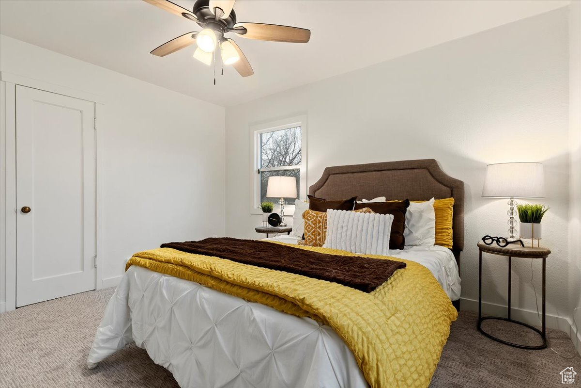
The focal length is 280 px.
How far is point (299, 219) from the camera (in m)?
2.89
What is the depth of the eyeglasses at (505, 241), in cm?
215.8
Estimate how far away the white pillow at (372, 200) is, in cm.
274.0
